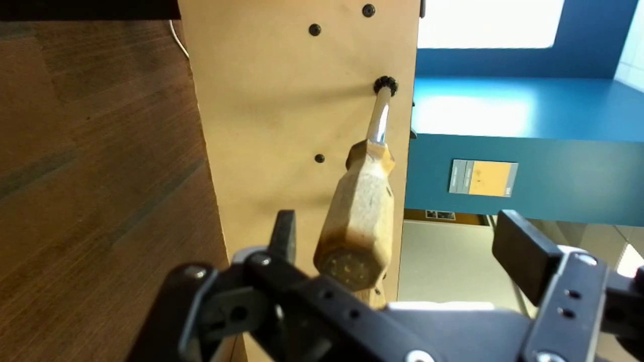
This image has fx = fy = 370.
Depth check: which is nearer the camera, the wooden handle seen at (x=361, y=206) or the point at (x=47, y=258)?
Answer:
Pretty sure it's the wooden handle seen at (x=361, y=206).
distance the metal rod seen at (x=380, y=118) and the wooden handle seen at (x=361, y=206)
Answer:
I get 0.17 m.
Guess how far the metal rod seen at (x=380, y=118) is from the lens.
Answer:
Looks like 0.34 m.
how far between the point at (x=564, y=52) and the point at (x=179, y=224)
Answer:
Close to 3.24 m.
The point at (x=96, y=343) is how far from the camera?
Answer:
Roughly 1.21 m from the viewpoint.
Estimate the camera's range to the point at (x=91, y=287).
Answer:
It's roughly 1.17 m from the lens.
Which has the larger depth value, the point at (x=517, y=25) or the point at (x=179, y=224)?
Answer:
The point at (x=517, y=25) is farther.
